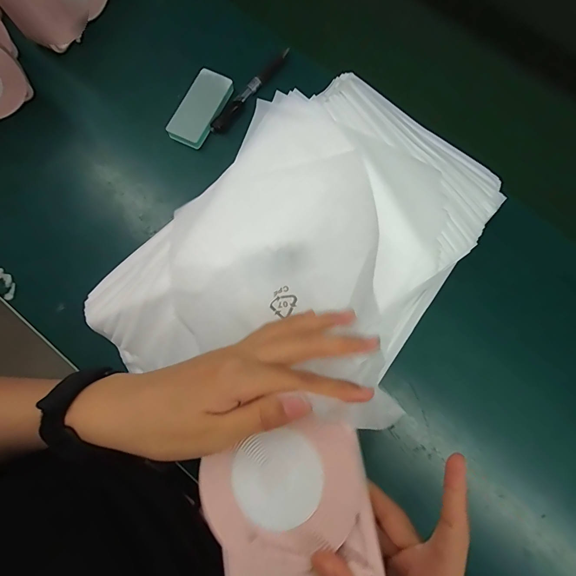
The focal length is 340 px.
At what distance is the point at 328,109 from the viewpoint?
0.337 m

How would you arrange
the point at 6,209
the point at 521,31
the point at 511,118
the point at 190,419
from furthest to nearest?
the point at 511,118 → the point at 521,31 → the point at 6,209 → the point at 190,419

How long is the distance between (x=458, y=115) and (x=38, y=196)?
0.641 meters

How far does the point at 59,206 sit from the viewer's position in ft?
1.329

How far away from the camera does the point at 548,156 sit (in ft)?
1.837

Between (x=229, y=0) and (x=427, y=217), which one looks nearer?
(x=427, y=217)

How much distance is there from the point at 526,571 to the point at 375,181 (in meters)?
0.388

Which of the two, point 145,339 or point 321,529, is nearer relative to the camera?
point 321,529

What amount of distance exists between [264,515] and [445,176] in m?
0.335

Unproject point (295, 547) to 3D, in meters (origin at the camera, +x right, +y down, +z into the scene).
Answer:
(0.004, 0.153, 0.202)

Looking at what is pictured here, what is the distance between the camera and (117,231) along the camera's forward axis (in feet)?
1.273

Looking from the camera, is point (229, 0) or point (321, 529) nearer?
point (321, 529)

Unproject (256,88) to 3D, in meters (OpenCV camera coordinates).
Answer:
(-0.037, -0.239, 0.410)

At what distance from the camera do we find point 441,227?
0.332 metres

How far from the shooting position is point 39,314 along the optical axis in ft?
1.194

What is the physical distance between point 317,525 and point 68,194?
427 millimetres

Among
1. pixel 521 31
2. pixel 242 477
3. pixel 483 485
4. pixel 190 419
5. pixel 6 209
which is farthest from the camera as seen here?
pixel 521 31

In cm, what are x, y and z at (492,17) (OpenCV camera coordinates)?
(30.4, -40.1, 50.8)

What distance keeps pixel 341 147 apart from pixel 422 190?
0.089 meters

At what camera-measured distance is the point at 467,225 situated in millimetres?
338

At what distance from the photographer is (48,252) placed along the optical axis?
389 mm

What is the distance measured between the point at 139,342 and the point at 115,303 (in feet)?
0.152

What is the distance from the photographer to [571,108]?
1.747 feet
